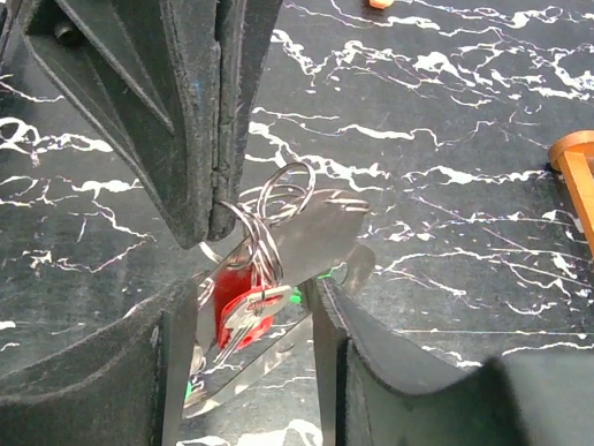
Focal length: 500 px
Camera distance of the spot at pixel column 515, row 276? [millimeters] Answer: 363 mm.
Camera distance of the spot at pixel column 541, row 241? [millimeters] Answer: 385 mm.
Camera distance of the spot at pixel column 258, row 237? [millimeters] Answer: 149 mm.
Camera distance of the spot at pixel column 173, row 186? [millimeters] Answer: 143 mm.
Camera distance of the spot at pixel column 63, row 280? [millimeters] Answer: 286 mm.
